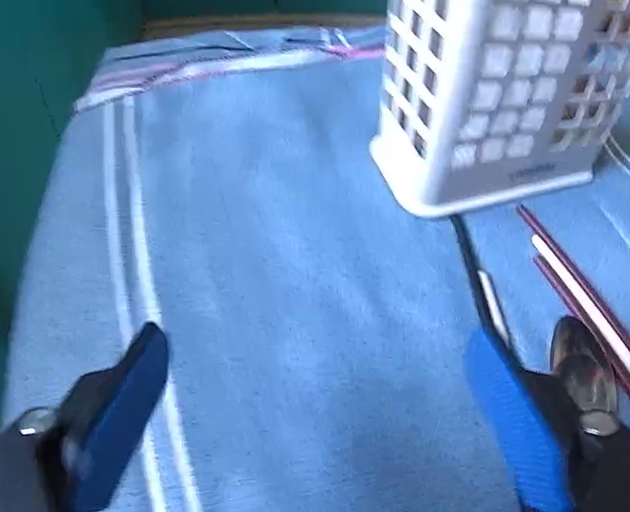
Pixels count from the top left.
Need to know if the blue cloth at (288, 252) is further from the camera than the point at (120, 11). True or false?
False.

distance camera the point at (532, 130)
20.8 centimetres, roughly.

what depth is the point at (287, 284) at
Its depth is about 21.1 centimetres.

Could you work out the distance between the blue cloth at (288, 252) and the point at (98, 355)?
9.8 centimetres or so.

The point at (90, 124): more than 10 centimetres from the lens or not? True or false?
True.

